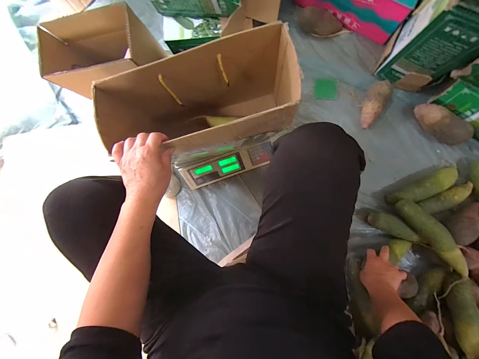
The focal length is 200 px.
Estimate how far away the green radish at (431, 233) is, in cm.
54.4
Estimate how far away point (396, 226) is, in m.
0.585
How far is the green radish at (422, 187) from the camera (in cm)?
61.3
